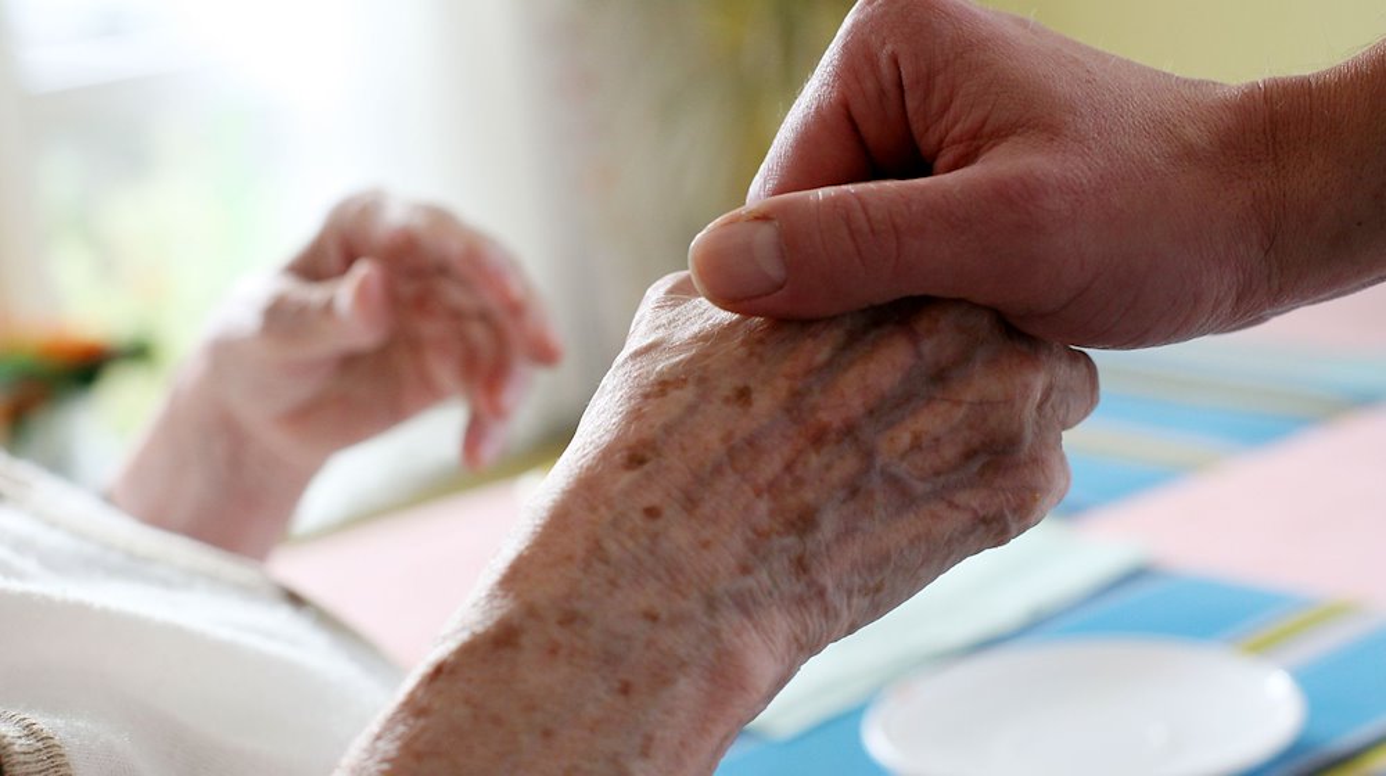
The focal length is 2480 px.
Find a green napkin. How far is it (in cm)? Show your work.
Location: (950, 620)
Edge pixels: (750, 725), (1124, 545)
Span in the image = √((1124 - 750)² + (725 - 545)²) = 415 px
Real span ≈ 14.0 cm
Depth = focal length × real span / span in the image = 2480 × 14.0 / 415 = 83.7 cm
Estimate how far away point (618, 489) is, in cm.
55.8
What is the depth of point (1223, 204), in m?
0.582
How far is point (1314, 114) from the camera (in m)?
0.590
